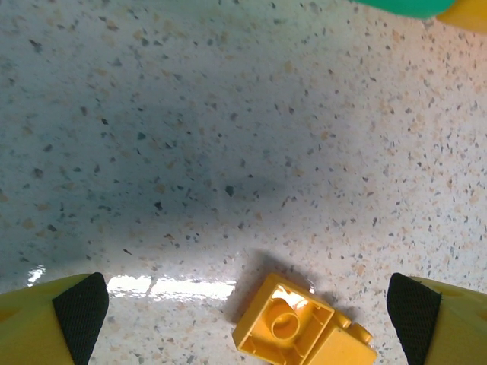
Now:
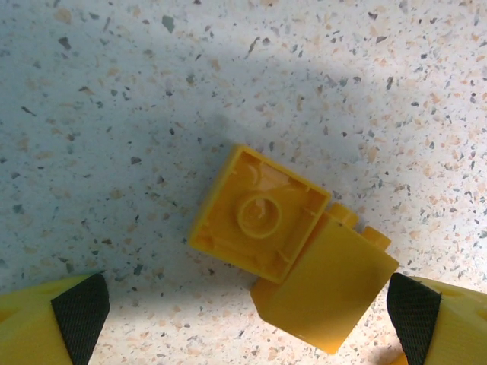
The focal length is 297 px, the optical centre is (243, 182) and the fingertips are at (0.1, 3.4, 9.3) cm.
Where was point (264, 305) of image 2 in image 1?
out of view
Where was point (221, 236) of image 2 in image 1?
[258, 343]
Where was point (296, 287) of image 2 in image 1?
out of view
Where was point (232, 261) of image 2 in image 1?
[264, 359]
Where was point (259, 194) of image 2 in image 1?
[286, 312]
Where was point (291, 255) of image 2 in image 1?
[305, 352]
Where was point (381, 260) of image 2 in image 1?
[365, 352]
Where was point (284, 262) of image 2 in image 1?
[300, 357]
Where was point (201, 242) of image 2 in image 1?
[244, 348]
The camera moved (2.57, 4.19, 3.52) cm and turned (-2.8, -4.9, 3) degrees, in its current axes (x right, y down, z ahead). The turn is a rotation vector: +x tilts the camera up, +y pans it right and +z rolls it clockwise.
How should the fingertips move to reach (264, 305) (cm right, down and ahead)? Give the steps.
In image 1: out of view, so can't triangulate
Depth by eye ≈ 9.2 cm
Right of the camera = (x − centre x) × depth / focal length = (264 − 243) × 9.2 / 297 = 0.7 cm
Down from the camera = (y − centre y) × depth / focal length = (305 − 182) × 9.2 / 297 = 3.8 cm
From the fingertips = (right, down, depth) − fingertips = (0.7, 3.8, 9.2) − (0.1, 3.4, 9.3) = (0.6, 0.4, -0.1) cm
Would the fingertips close on that exact spot? yes
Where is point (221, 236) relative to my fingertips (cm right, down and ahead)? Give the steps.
In image 1: (258, 343)
Lens distortion: small
Corrected for the turn = (258, 343) rotated by (2.8, 4.9, -3) degrees = (291, 324)
Disparity in y = 324 − 236 = 88 px
Pixels from centre = 324 − 182 = 142 px
Depth = (focal length × move down − pixels from centre × move ahead) / disparity = (297 × 4.19 − 142 × 3.52) / 88 = (1244.43 − 499.84) / 88 = 744.59 / 88 = 8.5 cm
Right of the camera = (x − centre x) × depth / focal length = (221 − 243) × 8.5 / 297 = -0.6 cm
Down from the camera = (y − centre y) × depth / focal length = (236 − 182) × 8.5 / 297 = 1.5 cm
From the fingertips = (right, down, depth) − fingertips = (-0.6, 1.5, 8.5) − (0.1, 3.4, 9.3) = (-0.7, -1.9, -0.8) cm
Would the fingertips close on that exact spot? no
